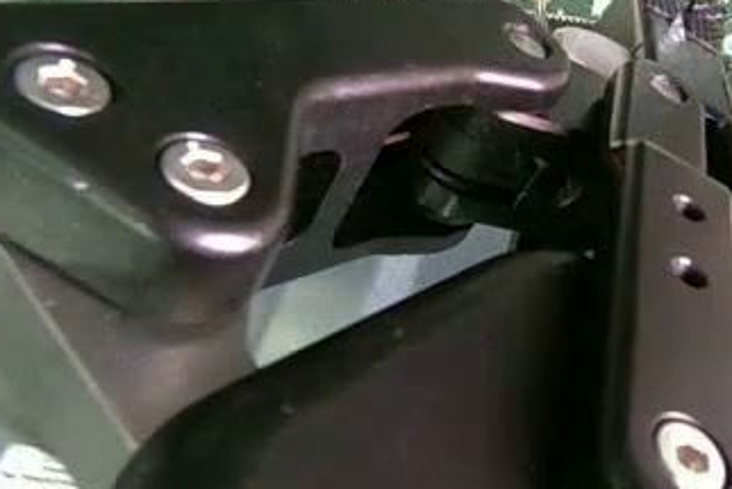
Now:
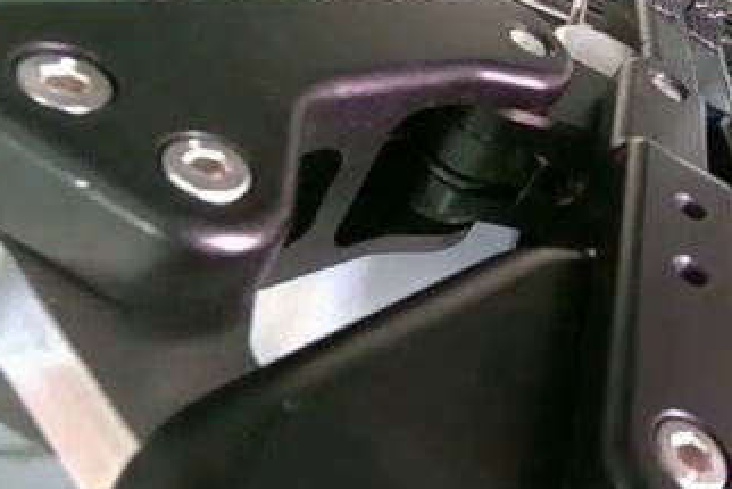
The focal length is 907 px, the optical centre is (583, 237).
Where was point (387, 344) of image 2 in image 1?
on the gripper
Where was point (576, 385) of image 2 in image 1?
on the gripper
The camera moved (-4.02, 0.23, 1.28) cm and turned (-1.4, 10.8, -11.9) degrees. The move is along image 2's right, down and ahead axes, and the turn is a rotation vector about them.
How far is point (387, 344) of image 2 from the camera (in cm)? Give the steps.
In image 1: it moves with the camera, so can't triangulate
Depth by eye ≈ 7.5 cm
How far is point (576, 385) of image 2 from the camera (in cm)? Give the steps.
In image 1: it moves with the camera, so can't triangulate
Depth by eye ≈ 8.1 cm
